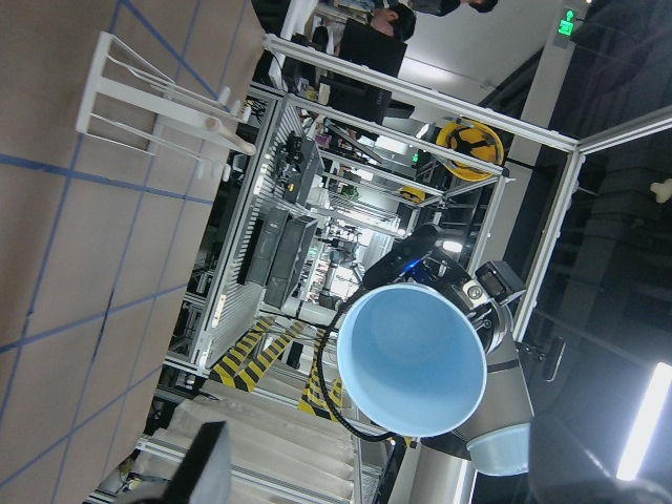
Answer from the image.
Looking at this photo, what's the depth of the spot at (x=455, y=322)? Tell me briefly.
Close to 35.1cm.
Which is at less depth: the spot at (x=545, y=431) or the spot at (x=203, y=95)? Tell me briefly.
Looks like the spot at (x=545, y=431).
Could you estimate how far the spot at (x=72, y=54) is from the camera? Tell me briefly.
About 56.9cm.
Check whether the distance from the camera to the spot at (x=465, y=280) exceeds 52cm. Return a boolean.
false
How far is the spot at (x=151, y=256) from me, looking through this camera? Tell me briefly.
103.8cm from the camera.
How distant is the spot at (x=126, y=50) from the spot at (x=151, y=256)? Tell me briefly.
Roughly 47.6cm in a straight line.
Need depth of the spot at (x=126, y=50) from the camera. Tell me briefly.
Approximately 67.4cm.
